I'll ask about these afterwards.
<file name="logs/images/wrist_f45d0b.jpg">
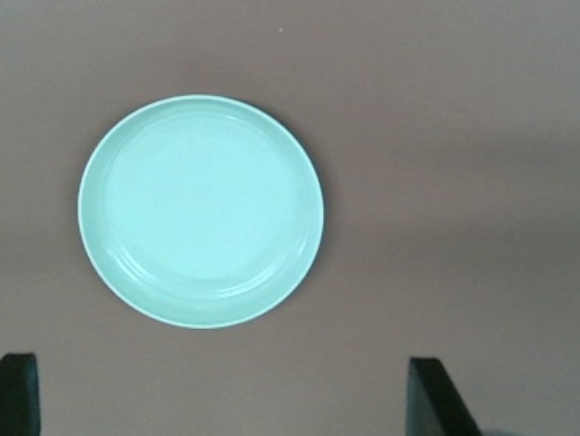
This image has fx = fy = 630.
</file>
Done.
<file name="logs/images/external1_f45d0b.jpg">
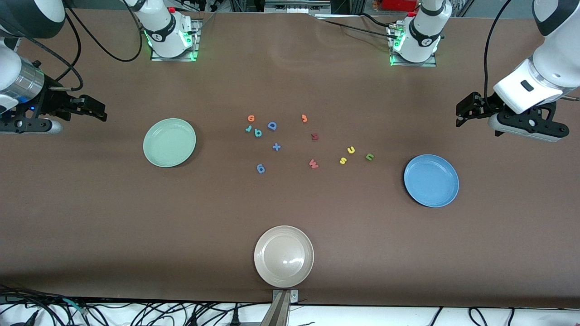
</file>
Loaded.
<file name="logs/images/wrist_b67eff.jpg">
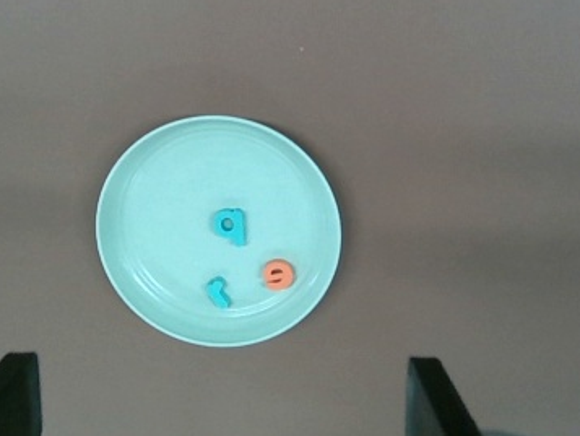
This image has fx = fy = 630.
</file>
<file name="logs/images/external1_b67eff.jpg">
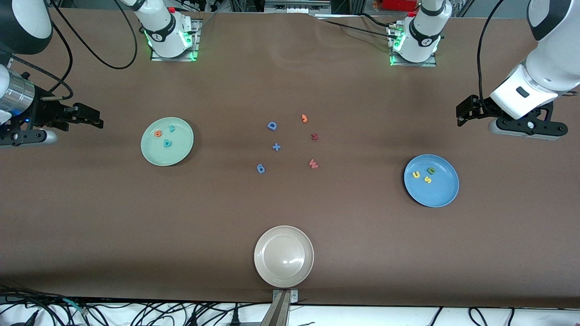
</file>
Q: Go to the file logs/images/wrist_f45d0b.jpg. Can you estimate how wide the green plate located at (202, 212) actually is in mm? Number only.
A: 200
